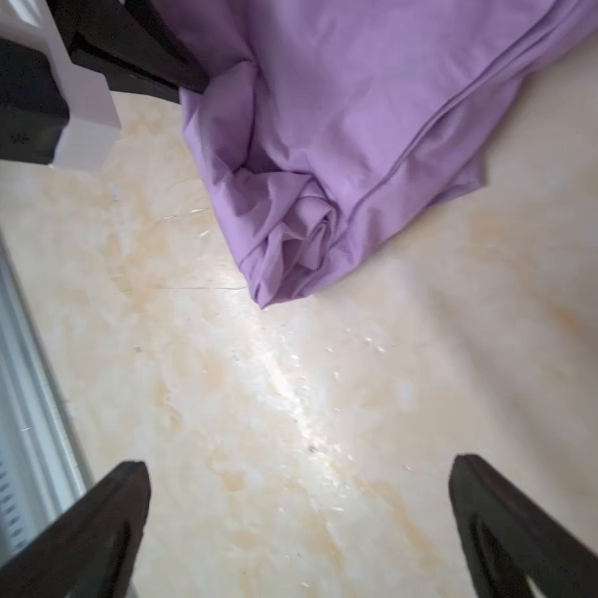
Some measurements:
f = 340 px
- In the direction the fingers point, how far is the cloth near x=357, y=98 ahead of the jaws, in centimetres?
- Around 14.2 cm to go.
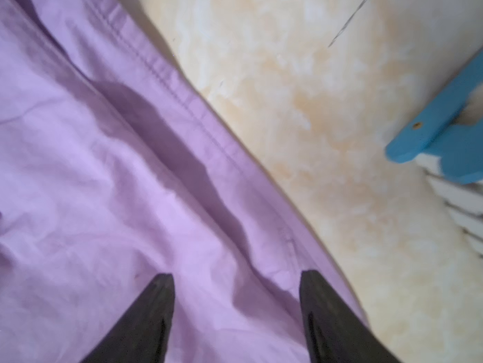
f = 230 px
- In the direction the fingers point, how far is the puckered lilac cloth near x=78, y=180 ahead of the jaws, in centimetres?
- Around 5.3 cm to go.
